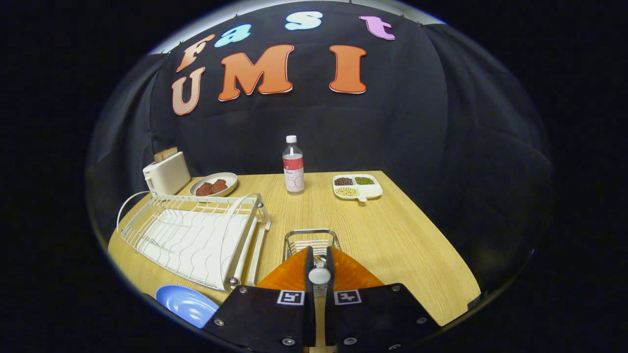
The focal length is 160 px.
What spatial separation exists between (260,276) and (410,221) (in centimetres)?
36.8

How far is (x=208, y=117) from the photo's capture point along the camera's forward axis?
22.55 inches

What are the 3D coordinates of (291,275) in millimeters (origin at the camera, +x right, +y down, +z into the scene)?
(-18, 71, 90)

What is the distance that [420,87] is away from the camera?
0.468 m

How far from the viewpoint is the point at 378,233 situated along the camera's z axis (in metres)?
0.328

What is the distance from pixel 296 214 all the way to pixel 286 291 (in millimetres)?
333

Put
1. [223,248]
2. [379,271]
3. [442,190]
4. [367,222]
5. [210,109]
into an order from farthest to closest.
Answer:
[442,190]
[210,109]
[367,222]
[223,248]
[379,271]

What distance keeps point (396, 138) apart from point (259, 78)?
2.150ft

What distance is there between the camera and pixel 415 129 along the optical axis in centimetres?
56.8

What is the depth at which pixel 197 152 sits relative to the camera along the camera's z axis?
0.666 metres

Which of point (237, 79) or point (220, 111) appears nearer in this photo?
point (237, 79)

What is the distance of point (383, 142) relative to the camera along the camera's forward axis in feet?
2.079

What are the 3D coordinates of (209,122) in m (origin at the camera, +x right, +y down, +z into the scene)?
(-0.523, -0.330, 0.588)

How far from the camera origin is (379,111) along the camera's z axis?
0.563m

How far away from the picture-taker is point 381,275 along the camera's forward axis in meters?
0.222

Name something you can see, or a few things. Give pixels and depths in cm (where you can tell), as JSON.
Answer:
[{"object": "white spoon", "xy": [319, 275], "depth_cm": 8.7}, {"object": "small wire basket", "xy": [311, 237]}, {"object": "blue plate", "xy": [186, 305]}, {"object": "clear bottle", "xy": [293, 166]}, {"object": "white toaster", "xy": [167, 172]}, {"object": "white wire dish rack", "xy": [196, 235]}]

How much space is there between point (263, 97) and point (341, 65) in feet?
1.149

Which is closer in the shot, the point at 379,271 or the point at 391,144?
the point at 379,271
